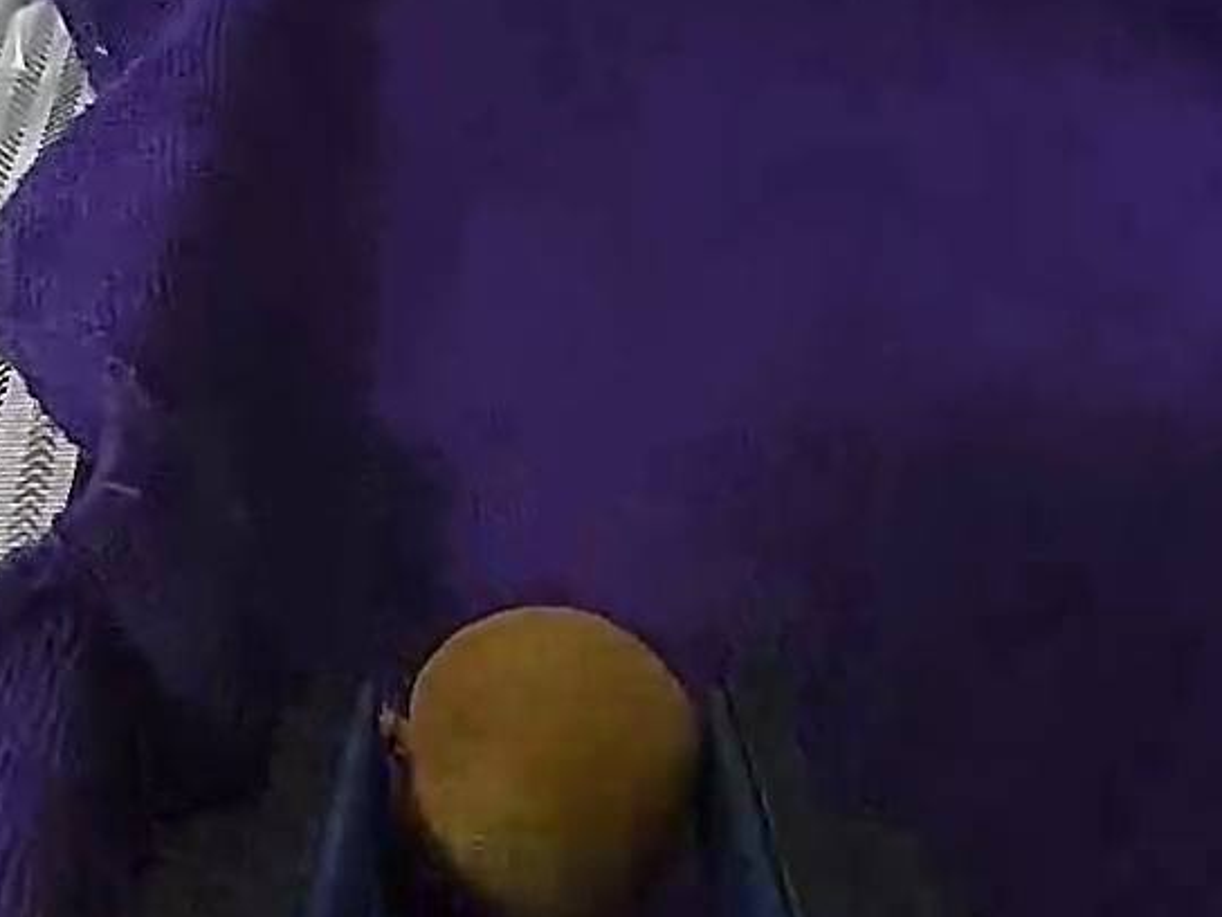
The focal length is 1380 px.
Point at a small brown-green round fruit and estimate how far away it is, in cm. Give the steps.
Location: (549, 794)
Opposite edges: (453, 883), (631, 635)
Size in pixels = √((631 - 453)² + (883 - 635)²) = 305 px
Real size ≈ 2.5 cm
Distance from the camera = focal length × real size / size in pixels = 1380 × 2.5 / 305 = 11.3 cm
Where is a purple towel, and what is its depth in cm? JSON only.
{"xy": [1009, 333], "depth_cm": 17.4}
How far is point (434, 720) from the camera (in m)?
0.110
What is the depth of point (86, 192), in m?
0.138
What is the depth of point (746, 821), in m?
0.094
